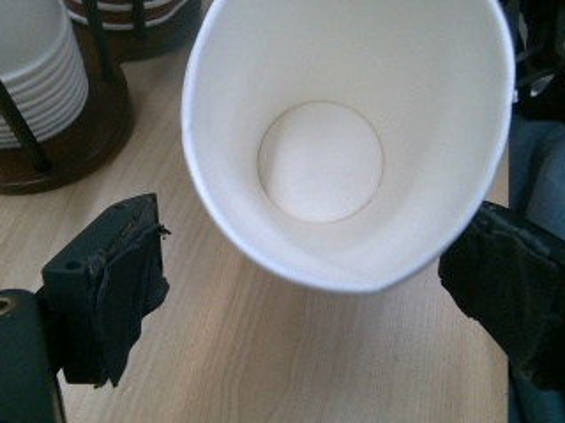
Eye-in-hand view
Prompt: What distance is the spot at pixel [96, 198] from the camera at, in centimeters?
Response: 19.5 cm.

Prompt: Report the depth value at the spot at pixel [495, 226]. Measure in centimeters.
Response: 8.4 cm.

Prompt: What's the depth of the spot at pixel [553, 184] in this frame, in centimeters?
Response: 25.1 cm.

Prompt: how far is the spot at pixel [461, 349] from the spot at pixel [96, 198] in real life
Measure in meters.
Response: 0.210 m.

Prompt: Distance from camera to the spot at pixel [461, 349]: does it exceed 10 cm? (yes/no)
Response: Yes.

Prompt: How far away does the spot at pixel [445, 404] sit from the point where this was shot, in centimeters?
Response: 19.5 cm.

